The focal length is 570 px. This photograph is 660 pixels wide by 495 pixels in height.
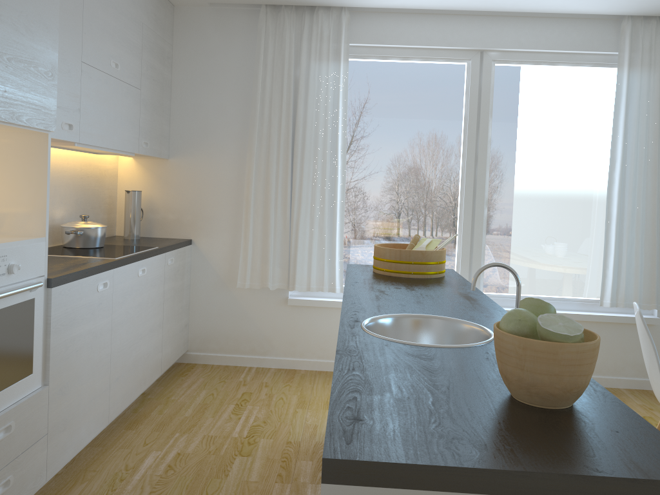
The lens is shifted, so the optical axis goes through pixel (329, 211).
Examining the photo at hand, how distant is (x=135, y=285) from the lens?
10.7ft

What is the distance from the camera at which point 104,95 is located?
10.5ft

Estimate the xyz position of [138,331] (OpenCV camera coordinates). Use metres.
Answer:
(-1.12, 0.70, 3.33)

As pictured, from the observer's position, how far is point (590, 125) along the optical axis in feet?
14.0

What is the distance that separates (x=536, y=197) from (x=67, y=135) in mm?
3234

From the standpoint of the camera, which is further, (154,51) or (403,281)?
(154,51)

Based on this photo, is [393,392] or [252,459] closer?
[393,392]

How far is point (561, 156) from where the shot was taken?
4.29m

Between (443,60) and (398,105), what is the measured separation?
47 centimetres

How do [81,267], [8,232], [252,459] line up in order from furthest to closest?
[252,459], [81,267], [8,232]

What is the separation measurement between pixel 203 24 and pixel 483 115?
221 centimetres

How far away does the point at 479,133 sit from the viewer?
428 centimetres

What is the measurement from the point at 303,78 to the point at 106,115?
1496 millimetres

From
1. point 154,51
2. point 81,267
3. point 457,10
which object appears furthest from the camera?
point 457,10

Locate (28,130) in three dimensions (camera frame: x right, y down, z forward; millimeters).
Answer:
(-1170, -314, 2210)

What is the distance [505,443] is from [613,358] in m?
3.81

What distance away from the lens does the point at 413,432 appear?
0.98 metres

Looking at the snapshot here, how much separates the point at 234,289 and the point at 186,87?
157 cm

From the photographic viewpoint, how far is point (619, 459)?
2.98 feet

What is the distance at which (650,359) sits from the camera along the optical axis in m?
2.53

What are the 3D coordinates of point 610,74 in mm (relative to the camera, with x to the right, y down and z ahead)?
(2088, -1022, 4254)

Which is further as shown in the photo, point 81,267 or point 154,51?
point 154,51

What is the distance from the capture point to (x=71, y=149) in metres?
3.38
